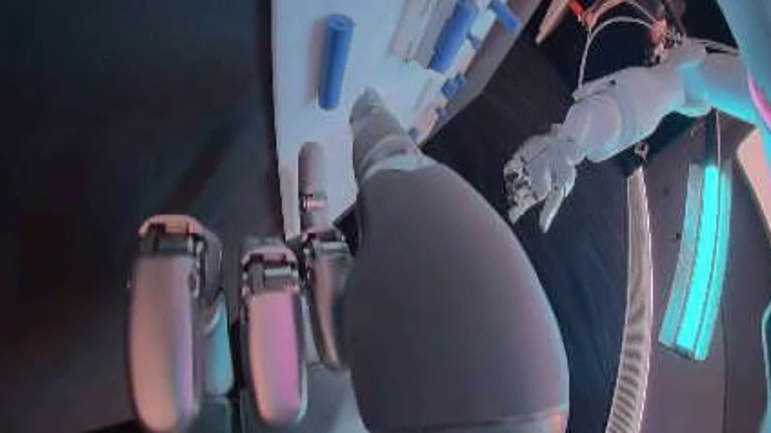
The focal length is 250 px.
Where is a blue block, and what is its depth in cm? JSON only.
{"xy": [339, 28], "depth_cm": 11.3}
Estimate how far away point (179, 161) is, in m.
0.109
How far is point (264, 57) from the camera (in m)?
0.110
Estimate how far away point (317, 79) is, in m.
0.146
